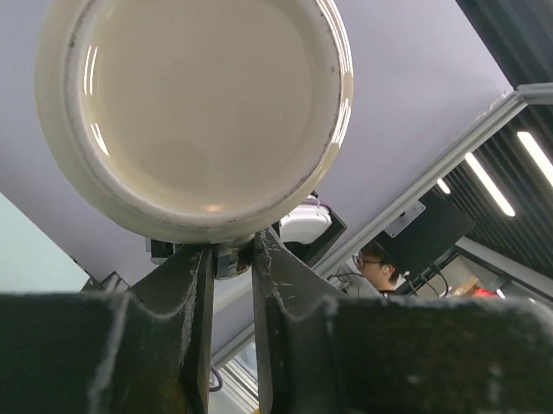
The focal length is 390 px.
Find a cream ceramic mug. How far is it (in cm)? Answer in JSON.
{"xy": [193, 71], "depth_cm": 11.0}
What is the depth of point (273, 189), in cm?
11.5
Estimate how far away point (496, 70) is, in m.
0.810
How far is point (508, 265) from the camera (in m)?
3.570
